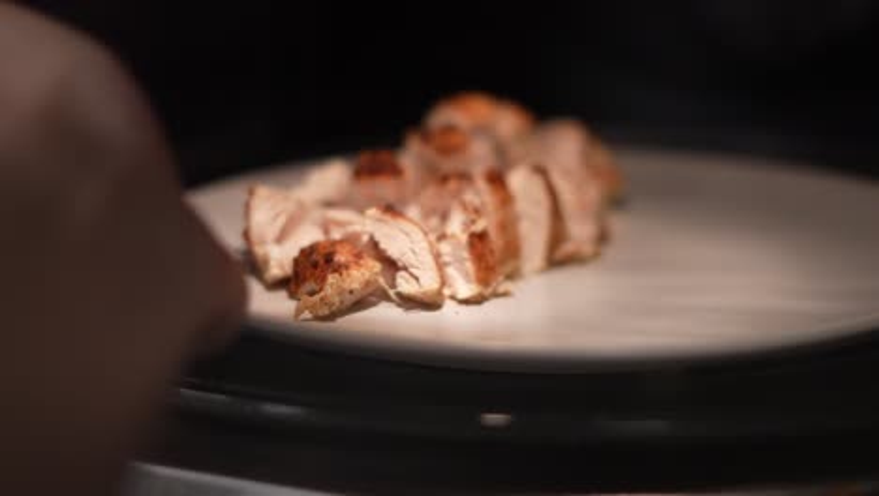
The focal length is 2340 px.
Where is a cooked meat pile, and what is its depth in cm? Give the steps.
Pixel: (436, 213)
Endpoints: (252, 258), (616, 168)
Size in pixels = √((616 − 252)² + (258 − 168)²) = 375 px
Actual size ≈ 12.5 cm
Distance = focal length × actual size ÷ size in pixels = 2340 × 12.5 ÷ 375 = 78.0 cm
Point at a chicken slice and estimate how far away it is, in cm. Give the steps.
Pixel: (570, 186)
Endpoints: (553, 121), (588, 258)
Size in pixels = √((588 − 553)² + (258 − 121)²) = 141 px
Actual size ≈ 5.0 cm
Distance = focal length × actual size ÷ size in pixels = 2340 × 5.0 ÷ 141 = 83.0 cm
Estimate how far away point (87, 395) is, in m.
0.534
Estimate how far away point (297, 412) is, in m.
0.619
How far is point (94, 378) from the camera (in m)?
0.535
